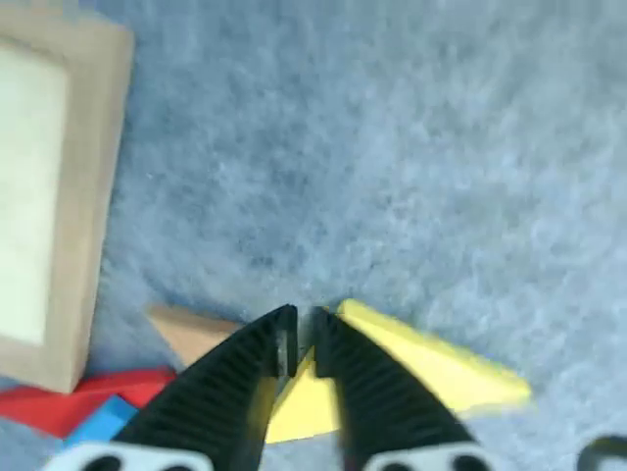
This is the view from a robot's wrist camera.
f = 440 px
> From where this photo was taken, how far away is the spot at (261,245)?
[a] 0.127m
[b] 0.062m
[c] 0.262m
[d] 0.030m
a
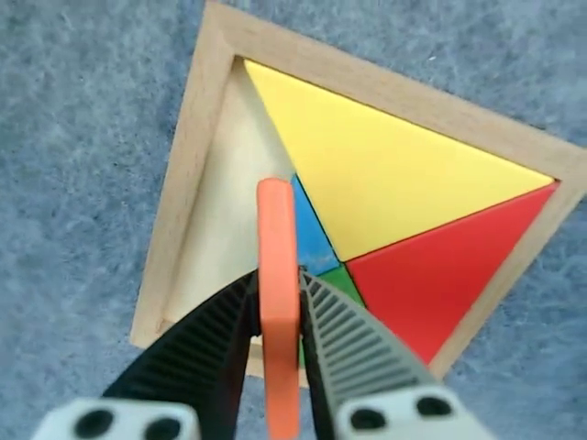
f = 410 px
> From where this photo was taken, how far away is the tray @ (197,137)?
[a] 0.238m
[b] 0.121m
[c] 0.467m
b
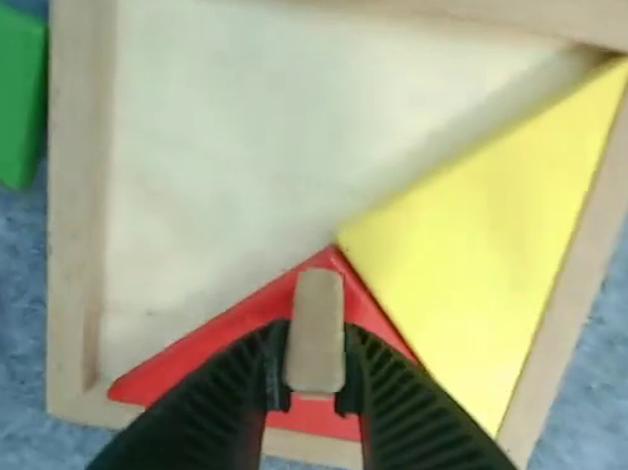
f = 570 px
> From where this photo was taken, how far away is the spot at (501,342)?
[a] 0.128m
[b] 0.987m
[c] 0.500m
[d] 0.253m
a
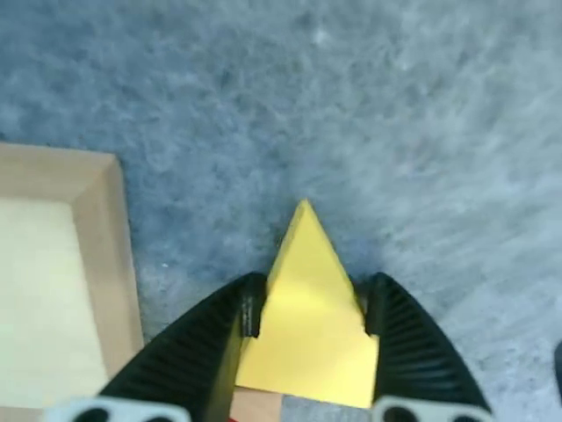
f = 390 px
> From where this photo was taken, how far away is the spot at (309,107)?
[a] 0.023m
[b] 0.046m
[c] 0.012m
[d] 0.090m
d
